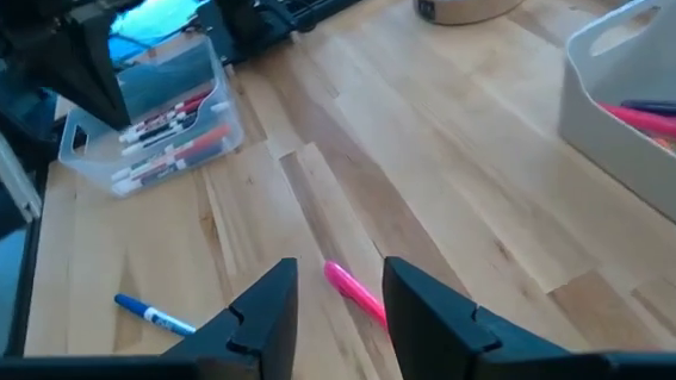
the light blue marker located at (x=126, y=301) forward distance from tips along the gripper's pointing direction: 9 inches.
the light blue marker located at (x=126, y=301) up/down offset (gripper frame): Down: 6 inches.
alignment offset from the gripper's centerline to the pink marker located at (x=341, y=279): Right: 1 inch / down: 4 inches.
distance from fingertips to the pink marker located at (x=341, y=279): 8 inches.
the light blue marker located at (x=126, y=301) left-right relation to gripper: Left.
